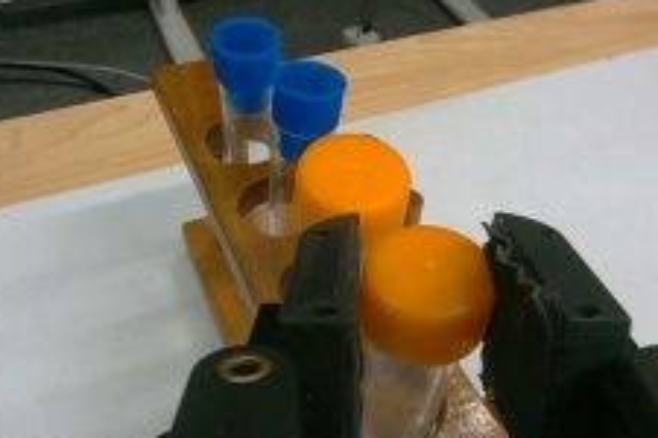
**Question:** If a scanner read the photo column by column starting from the left, which would it reach first: the orange cap seen at (428,290) or the smooth blue plastic cap seen at (244,36)?
**Answer:** The smooth blue plastic cap.

**Question:** Dragging a cursor across the photo from the right edge to the left edge, which would it pass first, the orange cap seen at (428,290) or the smooth blue plastic cap seen at (244,36)?
**Answer:** The orange cap.

**Question:** Suppose a cable pulls the smooth blue plastic cap seen at (244,36) and the orange cap seen at (428,290) toward the lens at the same speed. Does the smooth blue plastic cap seen at (244,36) arrive first?
**Answer:** No.

